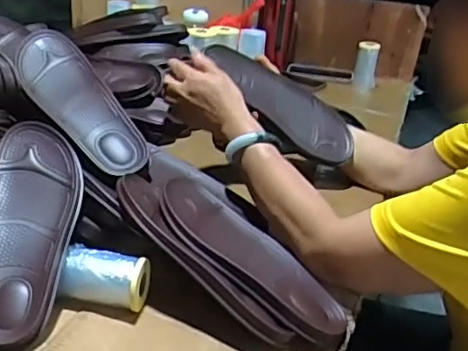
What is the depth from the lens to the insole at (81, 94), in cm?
76.9
